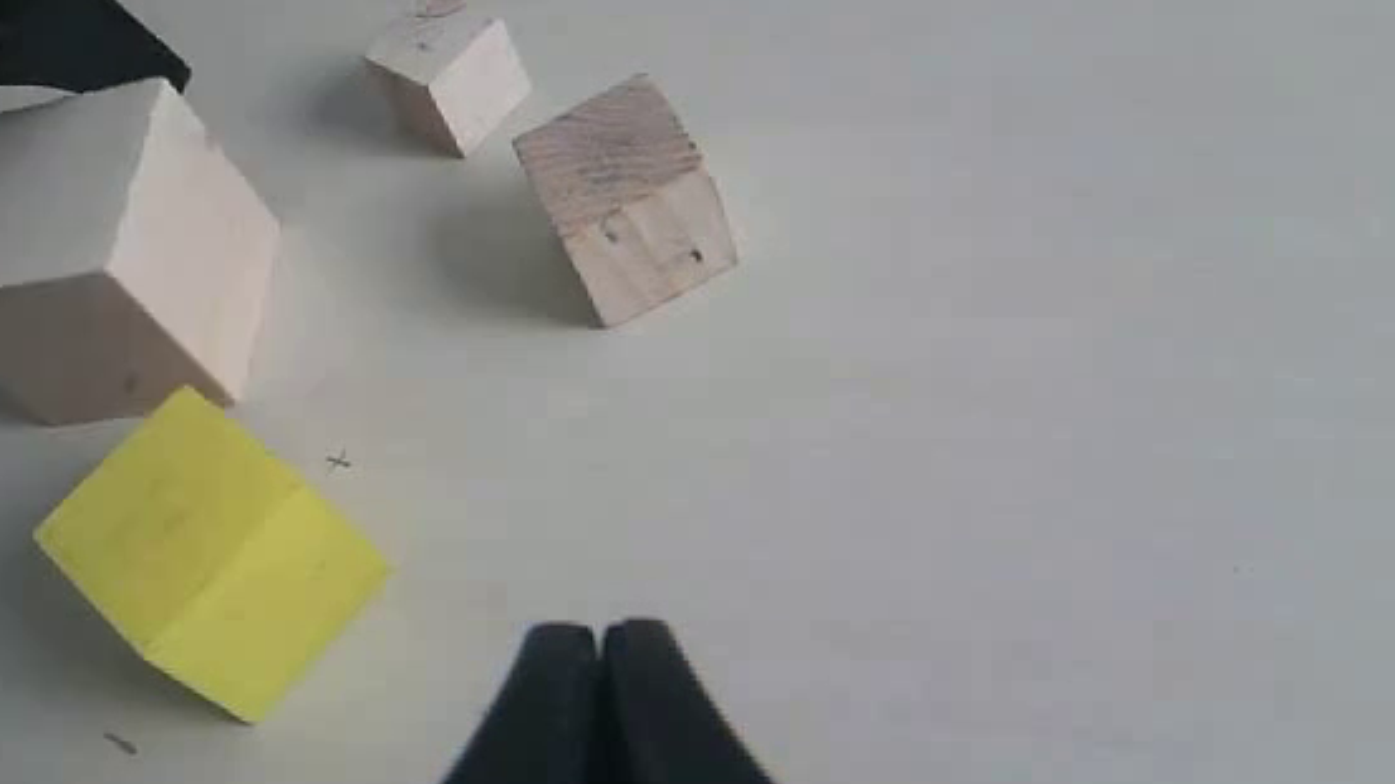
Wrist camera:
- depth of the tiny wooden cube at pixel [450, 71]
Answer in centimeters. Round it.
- The depth is 45cm.
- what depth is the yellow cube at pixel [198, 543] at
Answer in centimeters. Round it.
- Around 33cm.
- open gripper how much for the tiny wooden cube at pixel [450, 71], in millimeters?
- Best guess: 53mm.
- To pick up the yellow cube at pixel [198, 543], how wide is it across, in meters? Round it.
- I'd estimate 0.06m.
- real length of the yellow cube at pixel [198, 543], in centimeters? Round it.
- I'd guess 8cm.
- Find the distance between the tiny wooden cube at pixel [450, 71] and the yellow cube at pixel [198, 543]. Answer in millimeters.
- I'd say 201mm.
